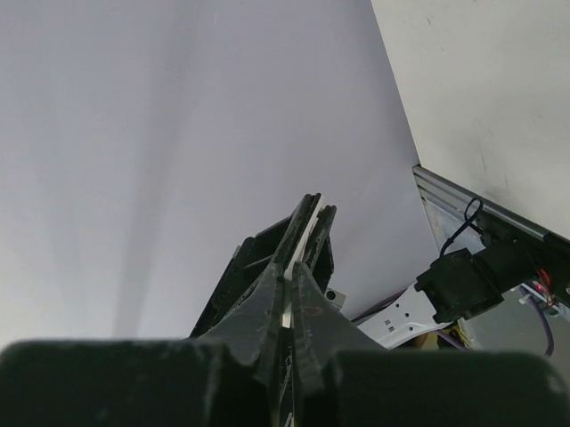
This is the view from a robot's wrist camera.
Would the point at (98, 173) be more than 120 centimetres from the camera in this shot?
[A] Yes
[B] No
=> B
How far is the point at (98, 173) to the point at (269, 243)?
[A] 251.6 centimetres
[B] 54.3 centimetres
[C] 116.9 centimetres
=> B
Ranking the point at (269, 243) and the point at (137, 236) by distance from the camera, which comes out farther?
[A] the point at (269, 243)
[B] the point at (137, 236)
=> B
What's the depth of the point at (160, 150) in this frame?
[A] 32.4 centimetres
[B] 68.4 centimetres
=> B
